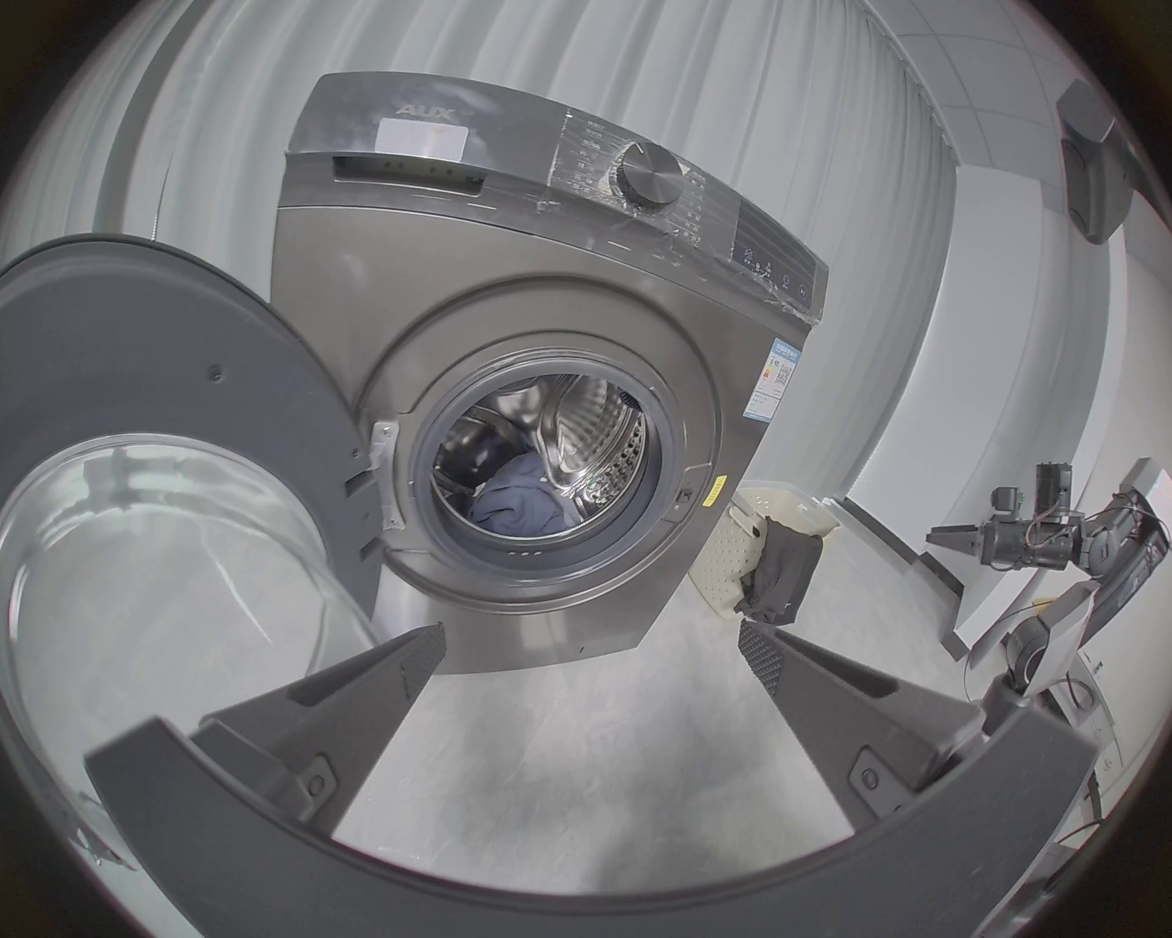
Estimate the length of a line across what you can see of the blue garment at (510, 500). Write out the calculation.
True span ≈ 12.0 cm
Opposite edges: (496, 472), (529, 536)
Span in the image = sqrt((529 - 496)^2 + (536 - 472)^2) = 72 px
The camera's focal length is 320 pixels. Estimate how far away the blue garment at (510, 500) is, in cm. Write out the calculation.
Distance from the camera = focal length * true span / span in the image = 320 * 12.0 / 72 = 53.3 cm
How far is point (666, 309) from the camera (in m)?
0.28
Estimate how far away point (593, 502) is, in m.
0.70
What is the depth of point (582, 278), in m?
0.25
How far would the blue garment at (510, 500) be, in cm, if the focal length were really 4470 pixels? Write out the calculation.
Distance from the camera = focal length * true span / span in the image = 4470 * 12.0 / 72 = 745.0 cm
